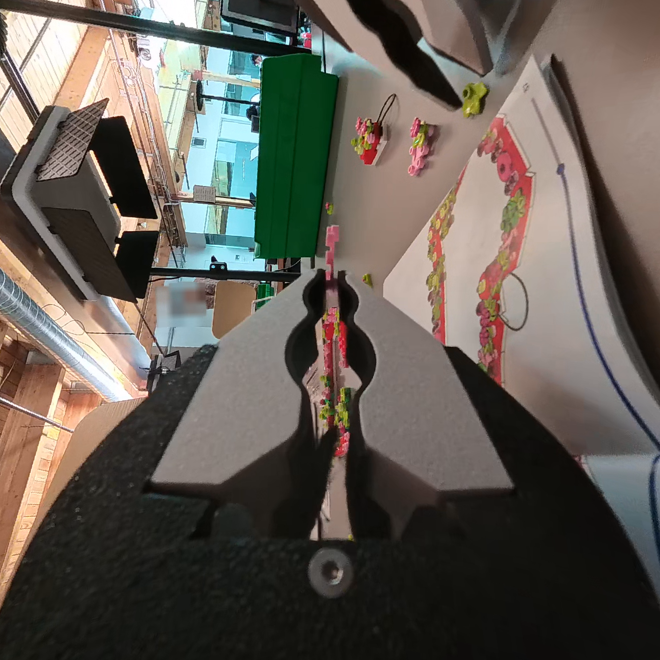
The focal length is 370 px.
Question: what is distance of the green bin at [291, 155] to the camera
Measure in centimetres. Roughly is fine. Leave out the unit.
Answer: 53

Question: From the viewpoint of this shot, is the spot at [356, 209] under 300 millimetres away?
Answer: no

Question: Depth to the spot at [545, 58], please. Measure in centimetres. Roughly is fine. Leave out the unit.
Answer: 12

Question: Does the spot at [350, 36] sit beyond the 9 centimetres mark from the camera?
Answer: yes

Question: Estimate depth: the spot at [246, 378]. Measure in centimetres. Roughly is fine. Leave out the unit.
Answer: 9

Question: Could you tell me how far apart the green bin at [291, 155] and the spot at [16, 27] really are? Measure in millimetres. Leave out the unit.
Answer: 5152

